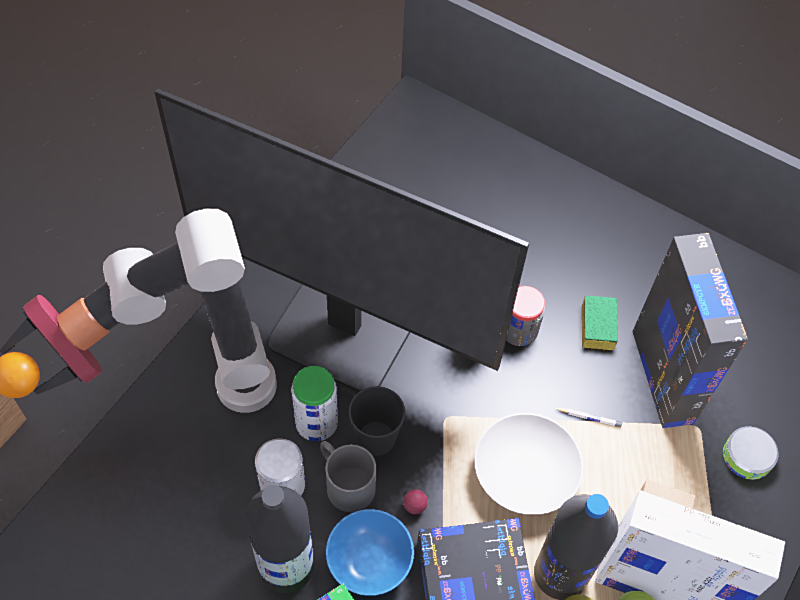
Now determine: pixel (262, 272) or the box seen at (688, 330), which is farther from the camera? pixel (262, 272)
Tell me by how much pixel (142, 62) is farther from the camera than the bowl seen at (370, 552). Report lengths in m. 1.5 meters
What's the depth of the pencil seen at (591, 417) in this frame, in m? 1.9 meters
